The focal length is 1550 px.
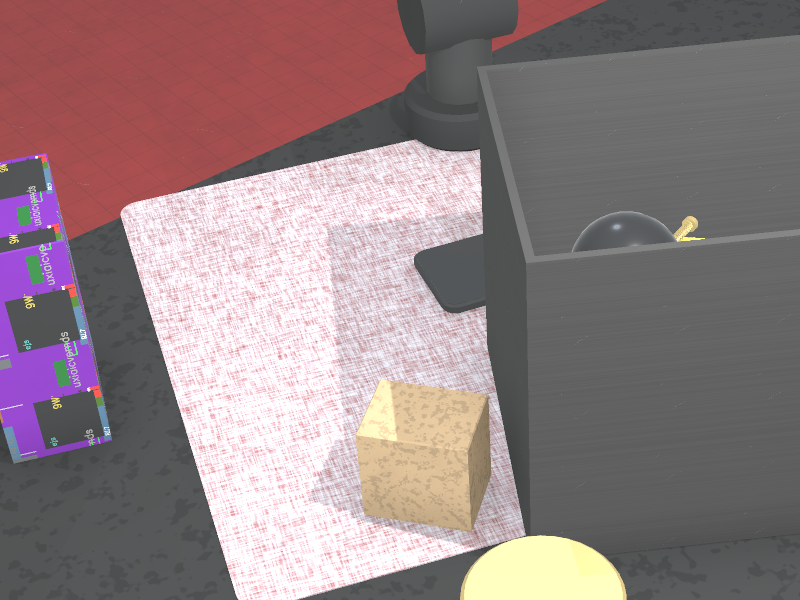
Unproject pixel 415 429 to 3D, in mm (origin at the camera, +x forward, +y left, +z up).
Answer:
(910, -9, -76)

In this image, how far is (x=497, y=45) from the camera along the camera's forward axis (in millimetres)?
2659

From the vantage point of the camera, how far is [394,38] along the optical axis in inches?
106.36

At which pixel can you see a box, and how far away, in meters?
(424,454), 0.904 meters

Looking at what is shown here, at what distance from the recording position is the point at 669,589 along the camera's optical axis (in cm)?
89.2

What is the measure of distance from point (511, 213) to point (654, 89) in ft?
0.589

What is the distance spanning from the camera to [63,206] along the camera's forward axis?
235.3 cm

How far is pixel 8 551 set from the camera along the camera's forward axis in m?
0.949

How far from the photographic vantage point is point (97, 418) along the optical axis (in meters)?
1.006

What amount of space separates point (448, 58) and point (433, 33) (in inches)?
1.52

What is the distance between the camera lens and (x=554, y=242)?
3.330 ft

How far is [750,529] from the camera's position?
0.912 metres

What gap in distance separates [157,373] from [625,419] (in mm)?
367

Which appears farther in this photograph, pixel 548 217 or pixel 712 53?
pixel 548 217

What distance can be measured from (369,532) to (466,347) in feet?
0.596

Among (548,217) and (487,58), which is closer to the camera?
(548,217)

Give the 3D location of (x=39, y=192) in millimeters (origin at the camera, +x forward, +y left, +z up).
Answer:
(963, 224, 67)
